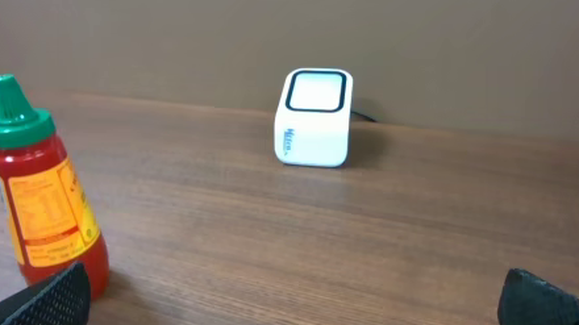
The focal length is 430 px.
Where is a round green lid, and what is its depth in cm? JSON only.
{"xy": [19, 126], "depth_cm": 27.6}
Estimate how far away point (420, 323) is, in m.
0.313
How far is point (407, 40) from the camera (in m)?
0.580
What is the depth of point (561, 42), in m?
0.523
